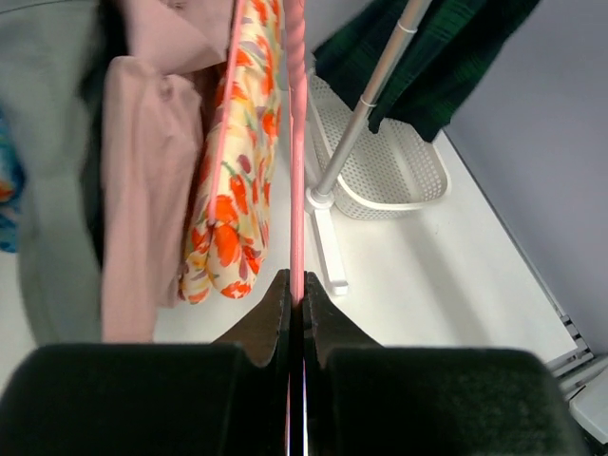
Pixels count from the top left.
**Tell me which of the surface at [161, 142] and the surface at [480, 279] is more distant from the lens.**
The surface at [480, 279]

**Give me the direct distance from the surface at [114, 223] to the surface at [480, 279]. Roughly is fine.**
683 millimeters

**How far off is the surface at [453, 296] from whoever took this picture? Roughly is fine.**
683 millimeters

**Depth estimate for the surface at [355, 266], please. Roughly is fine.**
655 millimeters

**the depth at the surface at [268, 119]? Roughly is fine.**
374 millimeters

